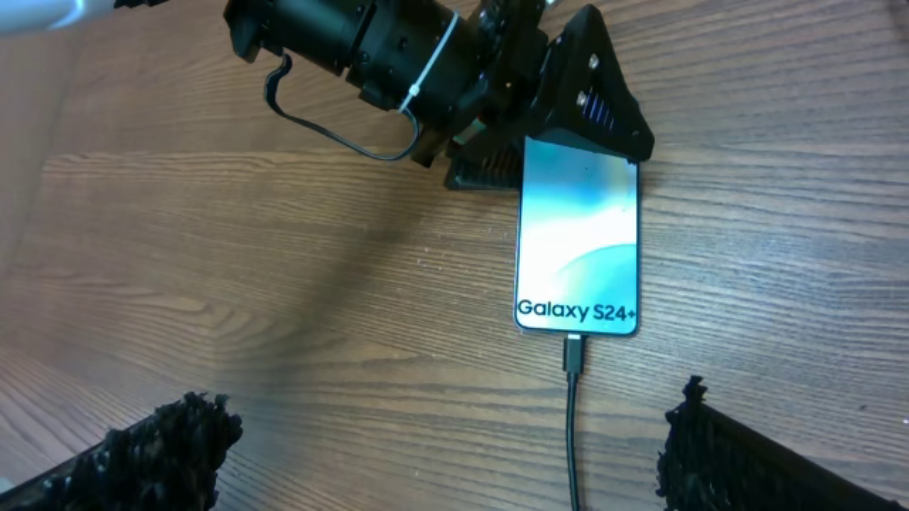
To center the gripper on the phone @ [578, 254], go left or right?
Right, judging by the image.
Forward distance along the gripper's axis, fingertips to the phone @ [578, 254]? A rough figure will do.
20 cm ahead.
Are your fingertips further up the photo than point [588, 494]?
Yes.
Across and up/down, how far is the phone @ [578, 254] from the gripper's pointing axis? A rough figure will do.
You'd move 8 cm right and 5 cm down.
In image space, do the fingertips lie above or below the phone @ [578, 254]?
In the picture, the fingertips are below the phone @ [578, 254].
